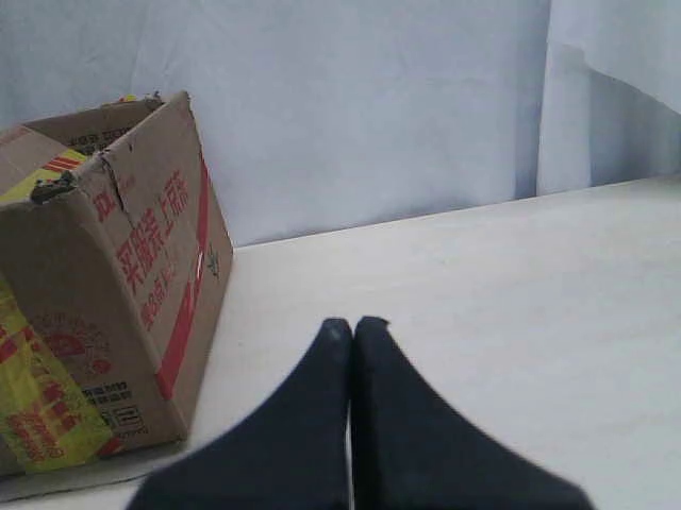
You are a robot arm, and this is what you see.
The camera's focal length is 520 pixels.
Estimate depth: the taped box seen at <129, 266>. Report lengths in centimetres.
Somewhere near 33 centimetres.

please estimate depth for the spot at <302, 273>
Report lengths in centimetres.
It's roughly 59 centimetres from the lens.

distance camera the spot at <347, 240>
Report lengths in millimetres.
It's roughly 650 millimetres from the lens.

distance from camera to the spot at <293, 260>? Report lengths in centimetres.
Approximately 62 centimetres.

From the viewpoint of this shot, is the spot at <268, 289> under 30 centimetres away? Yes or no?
No

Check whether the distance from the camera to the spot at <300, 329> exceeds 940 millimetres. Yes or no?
No

